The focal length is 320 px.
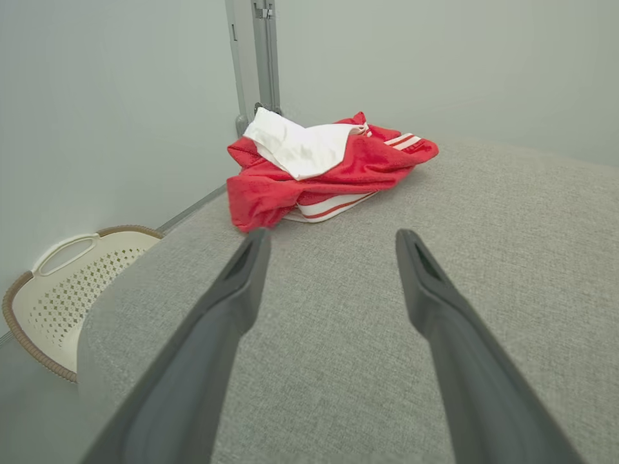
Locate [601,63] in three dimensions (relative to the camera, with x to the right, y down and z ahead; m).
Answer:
(0.540, -0.312, 0.529)

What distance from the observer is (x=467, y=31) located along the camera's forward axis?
1.997ft

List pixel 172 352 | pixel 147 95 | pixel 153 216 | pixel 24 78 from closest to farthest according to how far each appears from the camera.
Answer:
pixel 172 352, pixel 24 78, pixel 147 95, pixel 153 216

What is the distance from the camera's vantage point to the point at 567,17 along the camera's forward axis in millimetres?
521

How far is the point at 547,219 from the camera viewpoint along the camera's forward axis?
0.891 ft

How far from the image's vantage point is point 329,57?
2.565 ft

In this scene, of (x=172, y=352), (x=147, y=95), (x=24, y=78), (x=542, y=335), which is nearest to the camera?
(x=172, y=352)

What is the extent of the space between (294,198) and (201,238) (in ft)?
0.32

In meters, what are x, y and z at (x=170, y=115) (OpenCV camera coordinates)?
(-0.296, -0.248, 0.668)

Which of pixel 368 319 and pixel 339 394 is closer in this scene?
pixel 339 394

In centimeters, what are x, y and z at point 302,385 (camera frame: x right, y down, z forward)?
(-0.4, 8.9, 18.5)

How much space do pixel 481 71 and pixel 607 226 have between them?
20.15 inches

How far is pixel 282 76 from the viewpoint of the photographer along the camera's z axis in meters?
0.88

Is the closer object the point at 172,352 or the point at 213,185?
the point at 172,352

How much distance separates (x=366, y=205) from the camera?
0.30 m

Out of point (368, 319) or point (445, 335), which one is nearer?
point (445, 335)

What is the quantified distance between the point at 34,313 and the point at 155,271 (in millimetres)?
421

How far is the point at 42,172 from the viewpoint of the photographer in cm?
49.3

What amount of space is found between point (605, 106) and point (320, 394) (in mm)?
761

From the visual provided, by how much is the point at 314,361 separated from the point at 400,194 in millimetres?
188

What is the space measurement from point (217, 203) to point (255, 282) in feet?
0.87

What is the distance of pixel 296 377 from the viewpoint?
0.619 feet

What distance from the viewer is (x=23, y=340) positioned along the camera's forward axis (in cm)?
41.5
